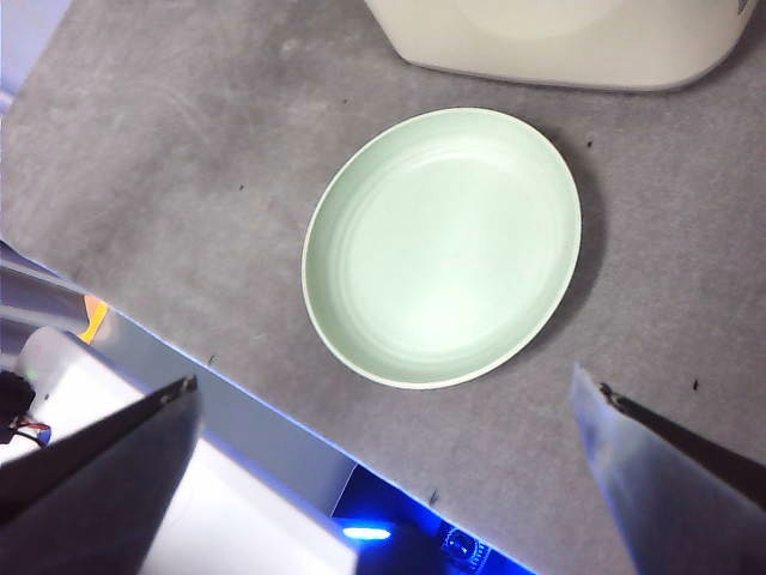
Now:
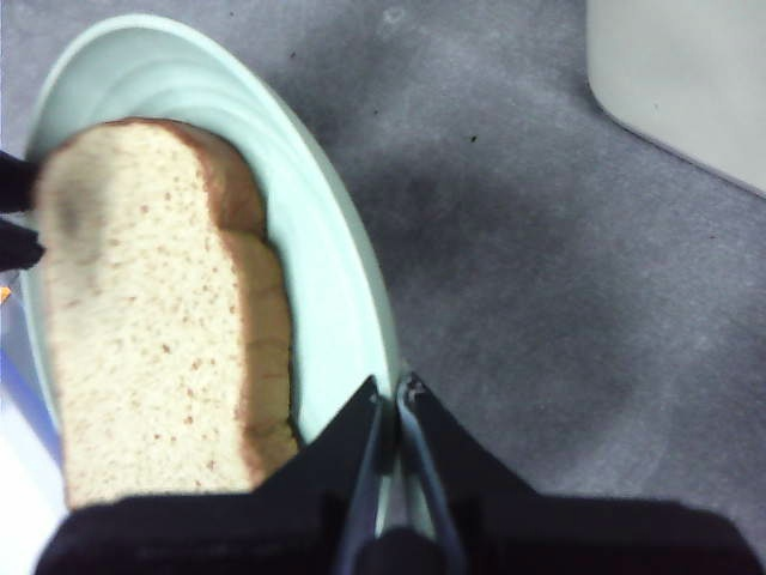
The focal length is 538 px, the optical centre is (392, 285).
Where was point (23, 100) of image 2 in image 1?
[64, 167]
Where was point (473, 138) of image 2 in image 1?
[344, 101]
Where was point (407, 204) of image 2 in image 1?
[312, 150]
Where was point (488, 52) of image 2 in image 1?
[346, 49]
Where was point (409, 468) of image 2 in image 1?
on the gripper
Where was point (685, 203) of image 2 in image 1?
[461, 98]
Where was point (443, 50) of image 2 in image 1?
[320, 56]
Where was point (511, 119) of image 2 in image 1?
[364, 83]
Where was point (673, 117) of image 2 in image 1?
[433, 49]
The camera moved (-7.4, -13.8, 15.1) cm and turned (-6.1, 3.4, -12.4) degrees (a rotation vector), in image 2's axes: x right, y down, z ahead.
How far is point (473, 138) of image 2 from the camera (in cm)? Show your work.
Match in image 1: (344, 101)
Lens distortion: small
With the camera's turn undone = (344, 101) rotated by (6.1, -3.4, 12.4) degrees = (358, 24)
Parallax in x = 358 - 473 = -115 px
Pixels from centre = 358 - 392 = -34 px
Depth = (focal length * move right - pixels from centre * move ahead) / parallax = (538 * (-7.4) - (-34) * 15.1) / (-115) = (-3981.2 - (-513.4)) / (-115) = -3467.8 / (-115) = 30.2 cm
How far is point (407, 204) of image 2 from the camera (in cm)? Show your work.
Match in image 1: (312, 150)
Lens distortion: small
With the camera's turn undone = (312, 150) rotated by (6.1, -3.4, 12.4) degrees = (315, 68)
Parallax in y = 68 - 204 = -136 px
Pixels from centre = 68 - 285 = -217 px
Depth = (focal length * move down - pixels from centre * move ahead) / parallax = (538 * (-13.8) - (-217) * 15.1) / (-136) = (-7424.4 - (-3276.7)) / (-136) = -4147.7 / (-136) = 30.5 cm
